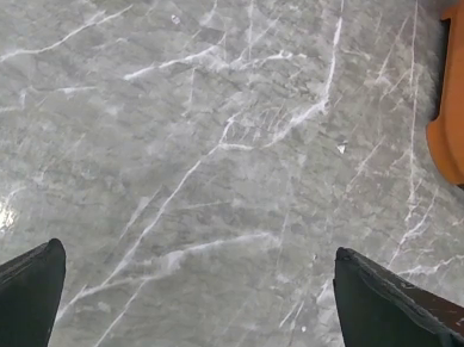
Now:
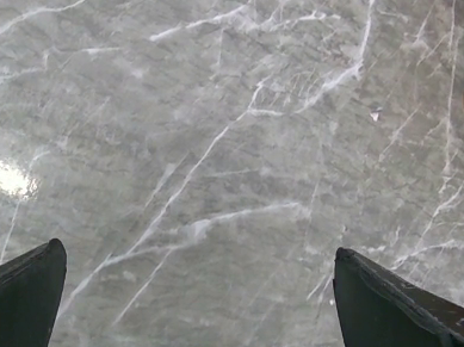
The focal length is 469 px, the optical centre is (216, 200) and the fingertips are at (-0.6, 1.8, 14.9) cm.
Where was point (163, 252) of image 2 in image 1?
[137, 283]
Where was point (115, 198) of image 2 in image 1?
[90, 231]
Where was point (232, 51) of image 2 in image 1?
[203, 89]
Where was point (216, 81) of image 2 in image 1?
[188, 117]
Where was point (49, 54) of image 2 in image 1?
[26, 93]
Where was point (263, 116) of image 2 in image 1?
[233, 150]
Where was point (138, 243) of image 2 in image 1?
[113, 275]
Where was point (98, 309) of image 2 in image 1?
[73, 340]
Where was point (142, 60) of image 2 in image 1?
[117, 98]
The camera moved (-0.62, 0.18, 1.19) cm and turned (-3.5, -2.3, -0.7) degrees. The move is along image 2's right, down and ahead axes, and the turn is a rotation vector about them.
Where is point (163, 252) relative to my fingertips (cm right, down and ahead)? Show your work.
Same point in image 1: (137, 283)
Lens distortion: small
With the camera's turn undone = (137, 283) rotated by (3.5, 2.3, 0.7) degrees = (156, 252)
Shift in x = 156 - 163 = -7 px, too small to triangulate
Depth by eye ≈ 29.9 cm
Right of the camera = (x - centre x) * depth / focal length = (163 - 216) * 29.9 / 469 = -3.4 cm
Down from the camera = (y - centre y) * depth / focal length = (252 - 200) * 29.9 / 469 = 3.3 cm
From the fingertips = (right, down, depth) - fingertips = (-3.4, 3.3, 29.9) - (-0.6, 1.8, 14.9) = (-2.8, 1.5, 15.0) cm
Between the fingers? no
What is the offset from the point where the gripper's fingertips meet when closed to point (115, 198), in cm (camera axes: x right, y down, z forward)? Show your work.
Same point in image 1: (90, 231)
Lens distortion: small
With the camera's turn undone = (90, 231) rotated by (3.5, 2.3, 0.7) degrees = (110, 201)
Shift in x = 110 - 115 = -5 px, too small to triangulate
Depth by eye ≈ 28.9 cm
Right of the camera = (x - centre x) * depth / focal length = (115 - 216) * 28.9 / 469 = -6.2 cm
Down from the camera = (y - centre y) * depth / focal length = (198 - 200) * 28.9 / 469 = -0.1 cm
From the fingertips = (right, down, depth) - fingertips = (-6.2, -0.1, 28.9) - (-0.6, 1.8, 14.9) = (-5.6, -1.9, 14.0) cm
Between the fingers? no
